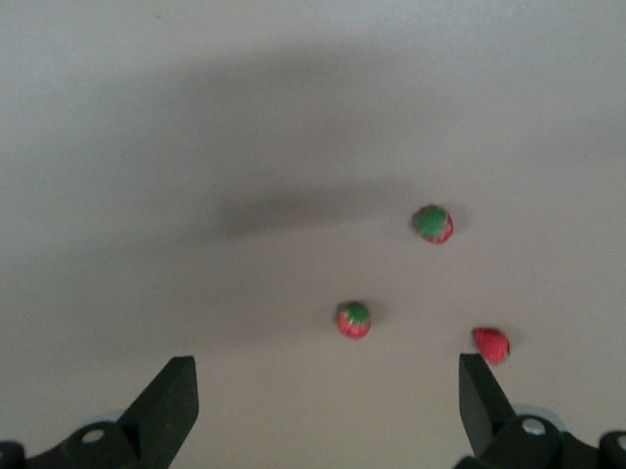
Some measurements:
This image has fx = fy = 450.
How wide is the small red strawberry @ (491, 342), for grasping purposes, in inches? 1.2 in.
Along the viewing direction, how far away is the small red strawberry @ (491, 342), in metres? 0.433 m.
